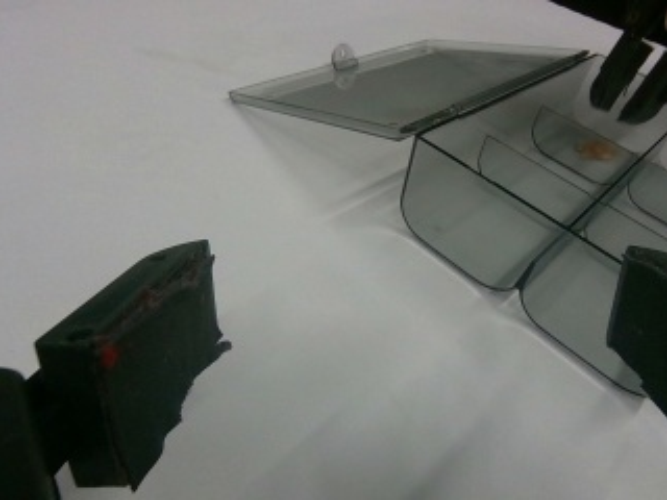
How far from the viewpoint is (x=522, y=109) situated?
227 mm

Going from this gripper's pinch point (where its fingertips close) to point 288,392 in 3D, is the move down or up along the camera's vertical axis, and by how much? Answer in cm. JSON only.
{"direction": "down", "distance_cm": 3.6}

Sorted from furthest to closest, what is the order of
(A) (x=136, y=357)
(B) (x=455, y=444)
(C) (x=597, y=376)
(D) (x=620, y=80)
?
(D) (x=620, y=80)
(C) (x=597, y=376)
(B) (x=455, y=444)
(A) (x=136, y=357)

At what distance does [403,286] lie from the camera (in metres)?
0.175

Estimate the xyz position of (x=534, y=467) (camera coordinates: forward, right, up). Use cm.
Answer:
(13.0, 6.0, -6.5)

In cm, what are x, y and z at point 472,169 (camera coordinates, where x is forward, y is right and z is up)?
(15.5, 4.9, 2.8)

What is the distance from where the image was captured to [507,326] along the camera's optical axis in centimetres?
16.6

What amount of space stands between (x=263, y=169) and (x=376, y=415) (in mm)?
127

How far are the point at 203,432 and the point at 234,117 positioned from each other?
170 millimetres

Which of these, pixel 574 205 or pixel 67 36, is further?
pixel 67 36

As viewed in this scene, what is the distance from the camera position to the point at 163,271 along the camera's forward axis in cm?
8.1

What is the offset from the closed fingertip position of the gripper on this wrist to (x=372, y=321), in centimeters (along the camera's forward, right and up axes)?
(4.9, -0.5, -1.8)

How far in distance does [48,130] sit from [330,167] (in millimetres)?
132

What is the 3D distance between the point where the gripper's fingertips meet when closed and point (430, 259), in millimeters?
77

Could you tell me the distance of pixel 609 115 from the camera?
10.57 inches

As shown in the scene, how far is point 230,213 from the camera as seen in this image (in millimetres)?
194

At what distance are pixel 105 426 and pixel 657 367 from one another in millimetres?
90

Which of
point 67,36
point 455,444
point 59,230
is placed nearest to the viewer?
point 455,444

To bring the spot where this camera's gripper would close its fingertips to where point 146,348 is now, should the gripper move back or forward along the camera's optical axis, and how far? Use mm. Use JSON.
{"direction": "back", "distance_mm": 41}

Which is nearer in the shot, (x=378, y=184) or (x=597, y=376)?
(x=597, y=376)

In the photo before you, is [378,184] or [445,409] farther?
[378,184]

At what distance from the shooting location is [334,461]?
0.416 ft

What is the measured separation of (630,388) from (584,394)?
1.7cm

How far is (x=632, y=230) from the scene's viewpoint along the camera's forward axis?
21.3 centimetres

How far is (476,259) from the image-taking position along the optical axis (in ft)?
0.569

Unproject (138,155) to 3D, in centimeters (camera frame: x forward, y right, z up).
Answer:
(21.5, -8.9, 4.3)

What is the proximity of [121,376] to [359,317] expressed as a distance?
10.4cm
